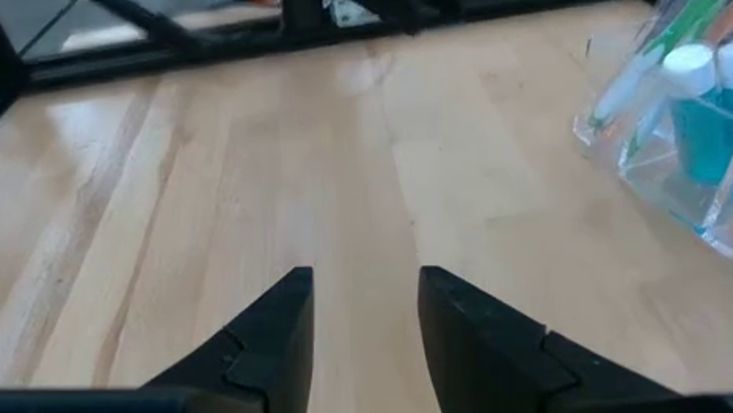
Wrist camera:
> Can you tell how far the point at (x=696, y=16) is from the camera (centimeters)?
32.3cm.
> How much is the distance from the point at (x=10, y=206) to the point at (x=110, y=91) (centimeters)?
They're about 19.6cm apart.
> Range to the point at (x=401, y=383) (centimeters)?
Roughly 26.1cm from the viewpoint.
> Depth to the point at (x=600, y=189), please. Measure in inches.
Roughly 14.0in from the viewpoint.
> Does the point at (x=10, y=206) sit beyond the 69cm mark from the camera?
no
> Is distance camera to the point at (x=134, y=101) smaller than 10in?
no
